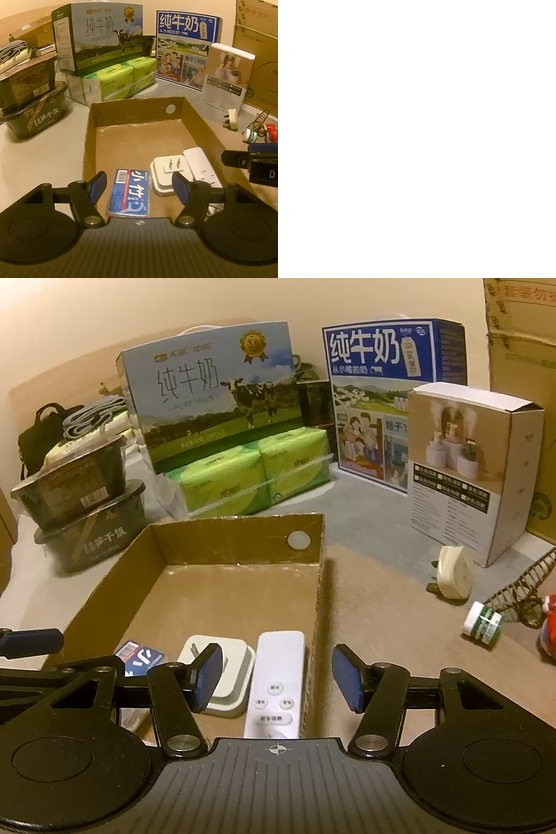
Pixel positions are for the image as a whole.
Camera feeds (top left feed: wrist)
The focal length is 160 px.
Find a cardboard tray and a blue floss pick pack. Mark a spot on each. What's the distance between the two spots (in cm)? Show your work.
Cardboard tray: at (88, 137), depth ≈ 25.5 cm
Blue floss pick pack: at (129, 193), depth ≈ 19.6 cm
Offset in the image plane ≈ 10.1 cm
Depth offset = 25.5 − 19.6 = 5.9 cm
Total distance = √(offset in the image plane² + depth offset²) = √(10.1² + 5.9²) = 11.7 cm
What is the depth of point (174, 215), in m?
0.207
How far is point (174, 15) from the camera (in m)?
0.419
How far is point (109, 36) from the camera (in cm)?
38.2
